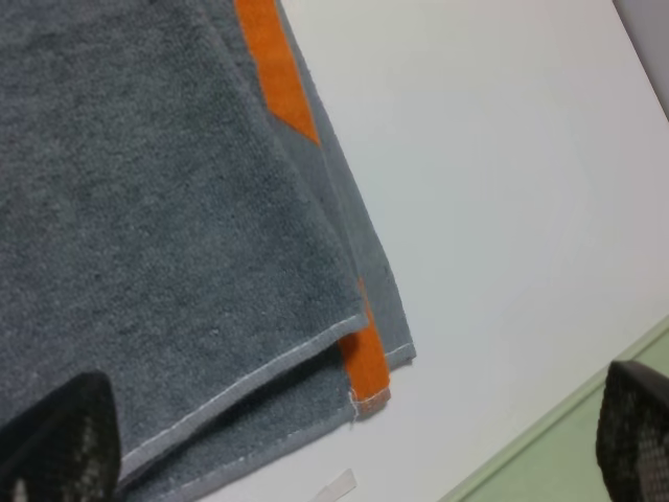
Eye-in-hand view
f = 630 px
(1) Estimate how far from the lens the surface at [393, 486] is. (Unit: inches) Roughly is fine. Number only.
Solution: 10
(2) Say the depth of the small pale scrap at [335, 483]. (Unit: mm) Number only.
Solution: 251
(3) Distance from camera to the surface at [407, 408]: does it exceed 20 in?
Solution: No.
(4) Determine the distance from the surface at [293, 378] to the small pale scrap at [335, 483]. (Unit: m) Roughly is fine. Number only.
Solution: 0.05
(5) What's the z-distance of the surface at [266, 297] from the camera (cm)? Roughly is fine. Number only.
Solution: 24
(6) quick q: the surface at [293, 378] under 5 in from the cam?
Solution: No.
